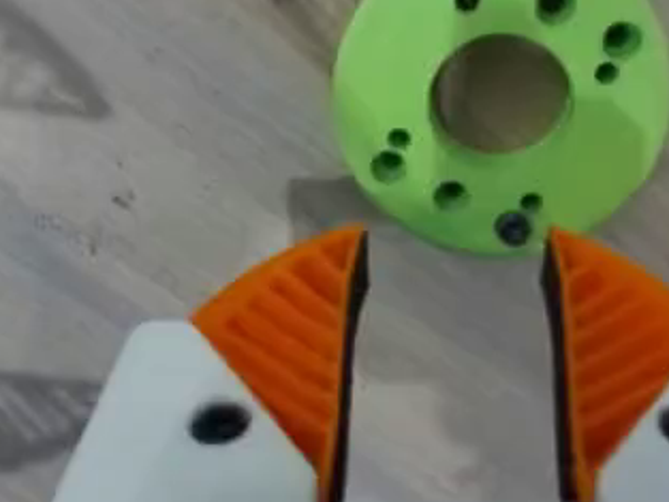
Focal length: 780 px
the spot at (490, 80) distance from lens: 216 millimeters
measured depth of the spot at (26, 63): 241 millimeters
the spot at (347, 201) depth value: 242 millimeters
